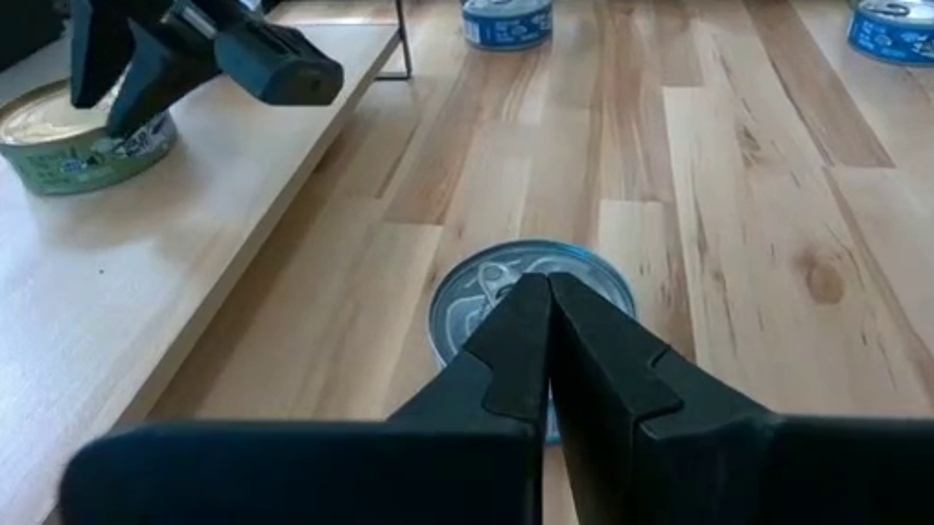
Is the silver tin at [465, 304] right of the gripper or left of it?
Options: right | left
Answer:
left
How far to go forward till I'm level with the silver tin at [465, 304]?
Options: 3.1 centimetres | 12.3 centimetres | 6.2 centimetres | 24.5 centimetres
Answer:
12.3 centimetres
